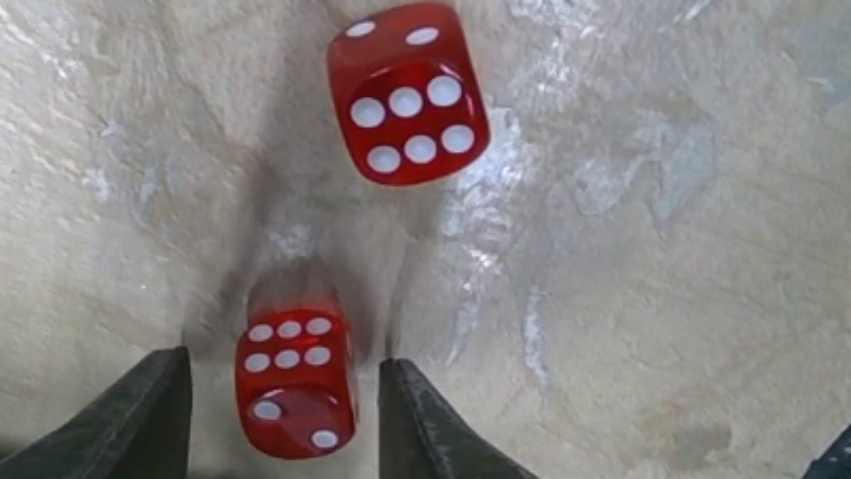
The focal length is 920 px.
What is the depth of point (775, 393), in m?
0.161
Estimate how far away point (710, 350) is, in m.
0.155
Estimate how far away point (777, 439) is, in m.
0.167
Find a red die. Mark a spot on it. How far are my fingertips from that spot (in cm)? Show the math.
Where the fingertips would meet: pixel (283, 371), depth ≈ 14.8 cm
Red die: pixel (407, 100), depth ≈ 10.9 cm
Ahead = object depth − fingertip depth = 10.9 − 14.8 = -3.9 cm
Right of the fingertips ≈ 1.7 cm
Down from the fingertips ≈ -3.9 cm
Total distance = √(ahead² + right² + down²) = √((-3.9)² + 1.7² + (-3.9)²) = 5.8 cm
